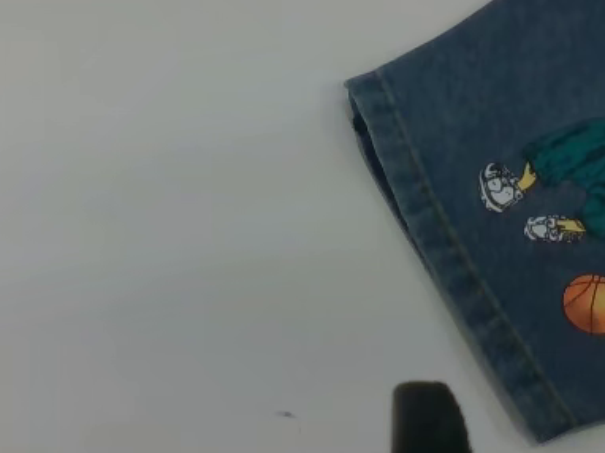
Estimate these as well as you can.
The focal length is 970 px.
1. Check whether the distance from the camera to the surface at column 567, row 388 is below 180 mm. Yes or no?
no
2. Check whether the distance from the camera to the surface at column 314, row 241 is below 200 mm. Yes or no?
no
3. Check whether the distance from the camera to the surface at column 182, row 160 is below 640 mm. Yes or no?
yes
4. Check whether the distance from the camera to the surface at column 518, row 81 is below 1000 mm. Yes or no?
yes
5. Check whether the distance from the camera to the surface at column 591, row 274 is below 170 mm. Yes or no?
no
6. Check whether the distance from the camera to the surface at column 16, row 425 is below 700 mm. Yes or no?
yes
7. What's the straight distance from the surface at column 518, row 81 over to the surface at column 591, row 274 in millimetres? A rough figure will do. Digits only.
99
8. Could you check if the surface at column 160, row 15 is closer to the camera than 730 mm? Yes or no?
yes
